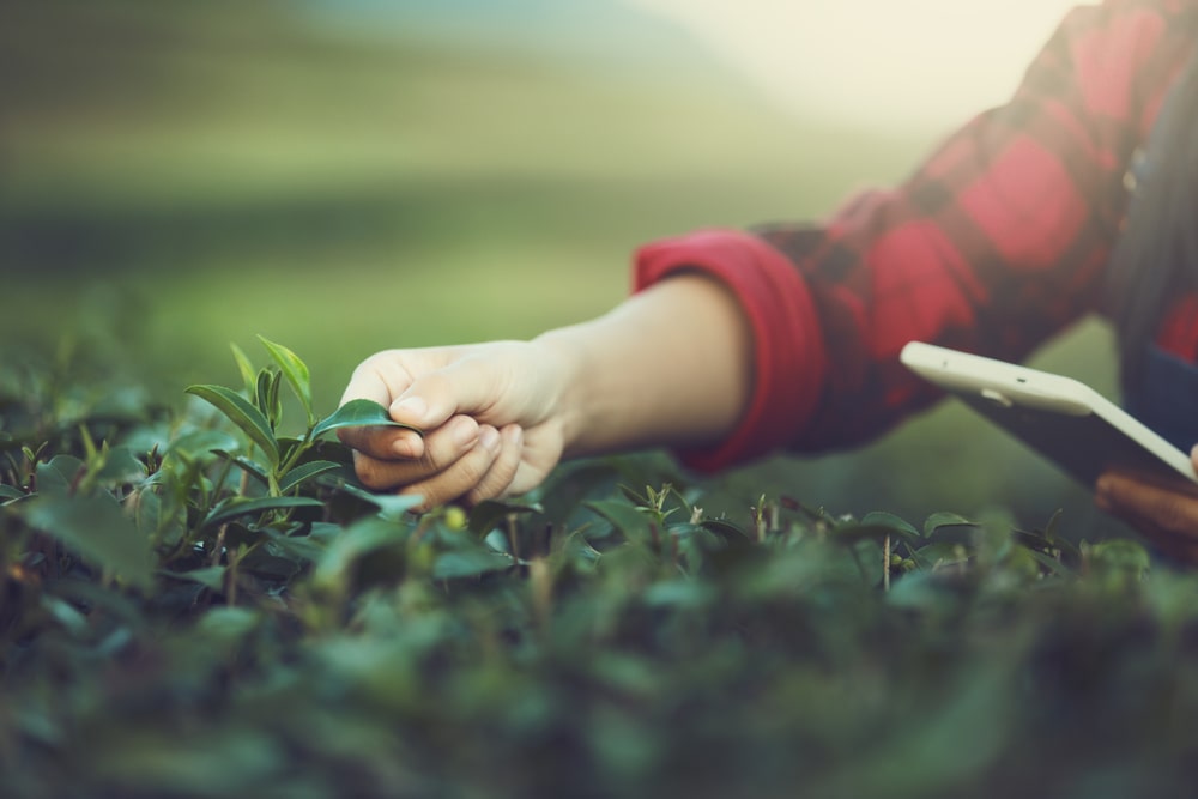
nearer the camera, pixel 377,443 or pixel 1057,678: Pixel 1057,678
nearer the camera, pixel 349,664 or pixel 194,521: Pixel 349,664
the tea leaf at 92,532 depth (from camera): 80.8 centimeters
